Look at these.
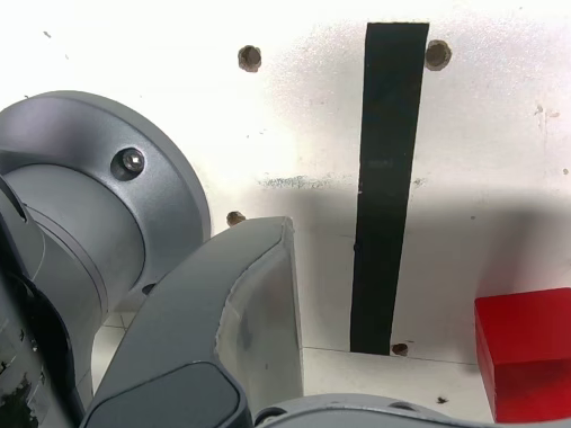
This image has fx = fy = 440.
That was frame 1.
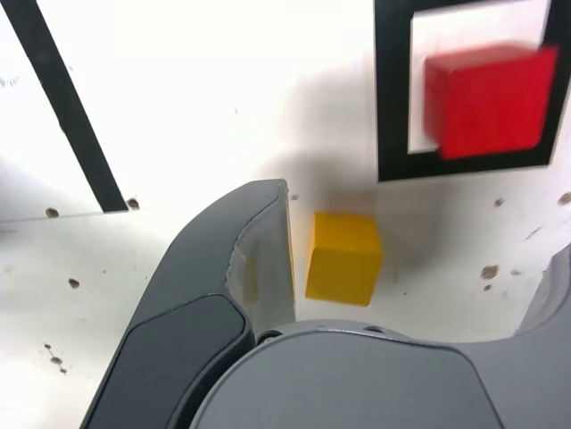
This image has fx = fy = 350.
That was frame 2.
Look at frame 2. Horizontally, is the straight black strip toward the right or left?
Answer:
left
